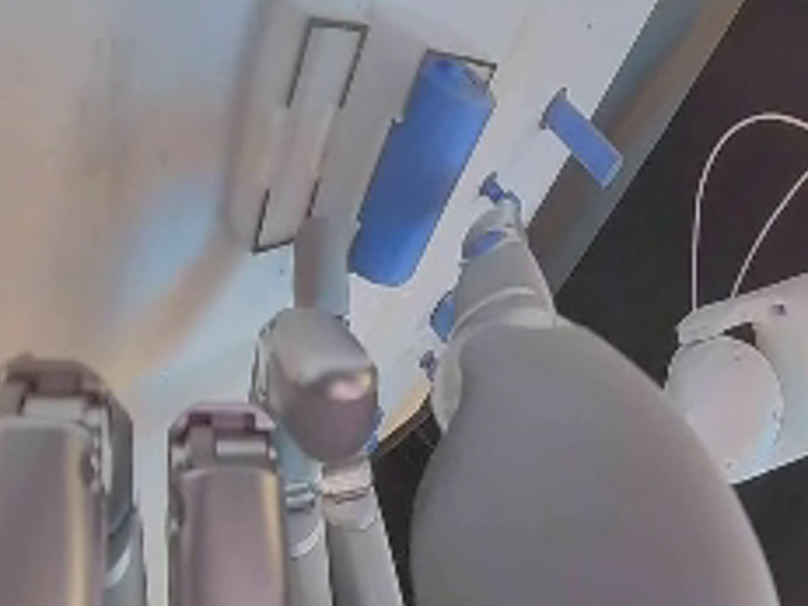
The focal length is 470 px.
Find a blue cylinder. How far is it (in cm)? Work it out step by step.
Position in the image: (421, 166)
Endpoints: (383, 154), (453, 186)
Span in the image = √((453 − 383)² + (186 − 154)²) = 77 px
Actual span ≈ 2.2 cm
Depth = focal length × actual span ÷ span in the image = 470 × 2.2 ÷ 77 = 13.4 cm
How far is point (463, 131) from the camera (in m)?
0.127
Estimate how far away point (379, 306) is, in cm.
23.8
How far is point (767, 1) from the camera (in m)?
0.477
